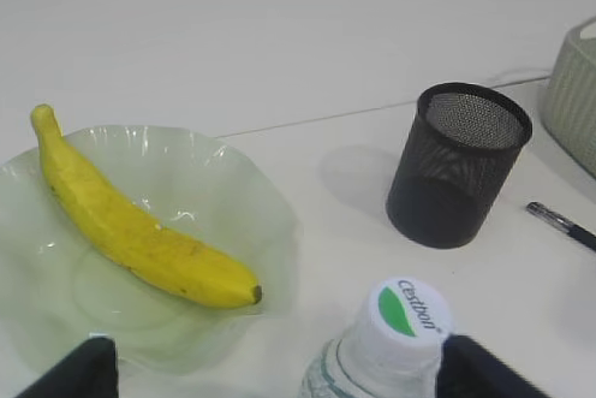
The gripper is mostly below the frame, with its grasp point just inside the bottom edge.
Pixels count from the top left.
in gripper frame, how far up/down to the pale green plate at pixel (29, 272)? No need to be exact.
The up/down move of the end effector in its own frame that lines it up with the pale green plate at pixel (29, 272) is 0.11m down.
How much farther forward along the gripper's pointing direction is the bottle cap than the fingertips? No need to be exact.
Measured along the approach axis, the fingertips are short of the bottle cap by 0.08m.
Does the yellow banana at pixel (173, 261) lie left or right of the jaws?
Relative to my fingers, the yellow banana is on my left.
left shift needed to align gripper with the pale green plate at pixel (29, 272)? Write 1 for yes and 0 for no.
1
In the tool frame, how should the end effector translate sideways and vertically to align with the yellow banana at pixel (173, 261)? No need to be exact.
Aligning the claw with the yellow banana at pixel (173, 261) in the tool frame takes 0.07m left and 0.09m down.
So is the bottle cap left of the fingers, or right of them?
From the hand's current position, the bottle cap is to the right.
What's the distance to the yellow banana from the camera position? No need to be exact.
The estimated depth of the yellow banana from the camera is 0.39m.
